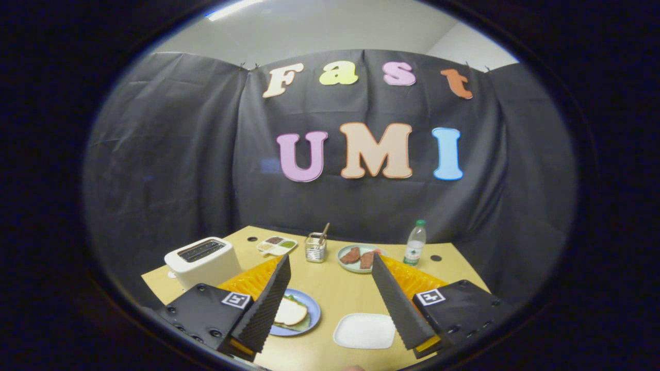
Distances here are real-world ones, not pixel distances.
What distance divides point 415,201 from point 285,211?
71.6 centimetres

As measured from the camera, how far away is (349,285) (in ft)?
1.571

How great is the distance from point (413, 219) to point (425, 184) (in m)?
0.212

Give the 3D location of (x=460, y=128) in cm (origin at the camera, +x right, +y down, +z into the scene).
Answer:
(65.8, -38.4, 63.7)

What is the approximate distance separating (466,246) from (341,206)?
0.770 m

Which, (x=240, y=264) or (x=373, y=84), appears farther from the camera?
(x=373, y=84)

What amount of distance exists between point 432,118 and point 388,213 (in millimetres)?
613

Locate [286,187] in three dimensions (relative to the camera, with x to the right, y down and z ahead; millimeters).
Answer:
(-268, -28, 923)

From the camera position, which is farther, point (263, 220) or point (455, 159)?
point (263, 220)

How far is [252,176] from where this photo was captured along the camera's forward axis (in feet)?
3.111

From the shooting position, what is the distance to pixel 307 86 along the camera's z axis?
0.780 m

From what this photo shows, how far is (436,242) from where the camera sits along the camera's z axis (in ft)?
2.480

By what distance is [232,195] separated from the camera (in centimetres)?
97.0

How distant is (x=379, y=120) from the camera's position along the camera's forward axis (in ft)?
2.427

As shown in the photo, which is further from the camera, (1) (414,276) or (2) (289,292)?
(2) (289,292)

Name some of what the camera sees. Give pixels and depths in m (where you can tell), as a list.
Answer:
- green plate (344, 262): 0.602 m
- small divided dish (277, 245): 0.700 m
- blue plate (313, 313): 0.326 m
- white tray (365, 330)
- table (330, 288): 0.462 m
- white toaster (202, 262): 0.286 m

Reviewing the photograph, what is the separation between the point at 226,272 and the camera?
0.360 meters

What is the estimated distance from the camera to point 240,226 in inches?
39.92
